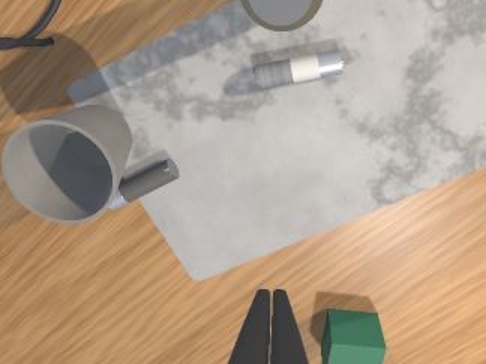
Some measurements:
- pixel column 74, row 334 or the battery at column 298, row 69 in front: battery at column 298, row 69
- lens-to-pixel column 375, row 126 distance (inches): 15.8
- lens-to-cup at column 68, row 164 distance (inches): 16.4
